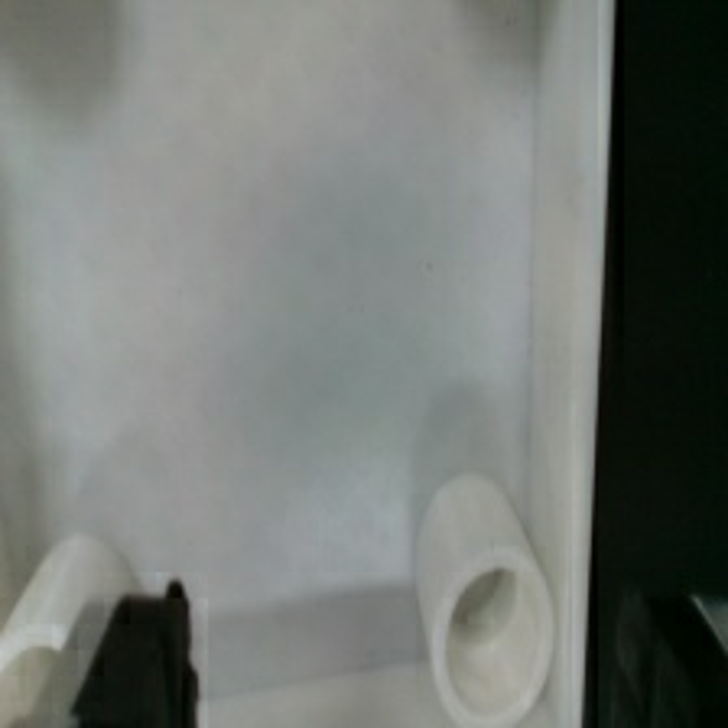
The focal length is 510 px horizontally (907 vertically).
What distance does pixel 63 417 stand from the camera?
137 mm

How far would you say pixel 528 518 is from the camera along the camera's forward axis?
0.497 feet

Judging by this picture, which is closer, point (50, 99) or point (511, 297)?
point (50, 99)

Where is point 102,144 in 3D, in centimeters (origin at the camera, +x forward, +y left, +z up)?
(12.8, 6.6, 3.0)

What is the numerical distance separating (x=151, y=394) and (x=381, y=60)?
0.261 ft

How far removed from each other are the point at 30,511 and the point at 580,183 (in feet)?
0.500

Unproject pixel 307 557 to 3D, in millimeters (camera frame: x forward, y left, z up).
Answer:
(151, 18, -33)

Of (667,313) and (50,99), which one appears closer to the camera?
(50,99)

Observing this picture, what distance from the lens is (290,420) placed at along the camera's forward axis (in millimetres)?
144

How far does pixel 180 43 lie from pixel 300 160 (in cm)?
3.3

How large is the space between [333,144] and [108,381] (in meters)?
0.069

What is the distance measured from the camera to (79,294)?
0.133 metres

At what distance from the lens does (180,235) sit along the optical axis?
0.133 meters

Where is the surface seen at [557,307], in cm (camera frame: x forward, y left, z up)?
(13.6, -5.0, 0.8)

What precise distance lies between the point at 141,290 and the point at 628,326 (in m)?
0.140

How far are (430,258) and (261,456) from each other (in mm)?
57

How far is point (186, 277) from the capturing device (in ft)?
0.443

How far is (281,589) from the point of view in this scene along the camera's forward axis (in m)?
0.152

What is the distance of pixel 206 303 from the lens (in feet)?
0.448

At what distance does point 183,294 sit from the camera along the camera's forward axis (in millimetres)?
135
